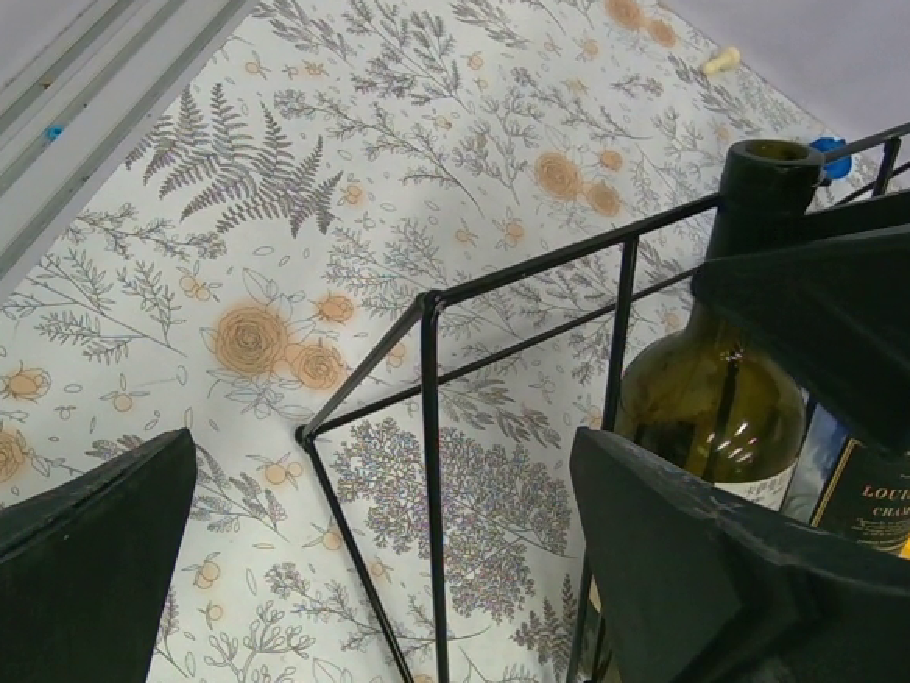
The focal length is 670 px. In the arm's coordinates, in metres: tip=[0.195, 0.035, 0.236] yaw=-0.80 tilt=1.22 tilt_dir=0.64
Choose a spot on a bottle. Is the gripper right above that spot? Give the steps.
Bottle: at (709, 407)
Where the gripper would land: (250, 525)
Gap right in the picture ≈ 0.149 m
Gap up in the picture ≈ 0.034 m
Picture right, in the arm's axes = (cos(yaw), sin(yaw)) = (cos(-0.80), sin(-0.80)) = (0.697, -0.717)
Picture up, in the arm's axes = (-sin(yaw), cos(yaw)) = (0.717, 0.697)
Move = gap right × picture right + gap up × picture up = 0.149 × (0.697, -0.717) + 0.034 × (0.717, 0.697) = (0.128, -0.083) m
Target = tip + move = (0.195, 0.035) + (0.128, -0.083) = (0.323, -0.048) m
Distance to move = √(0.128² + (-0.083)²) = 0.153 m
Lined up (within 0.02 m)? 0.153 ≥ 0.02, so no
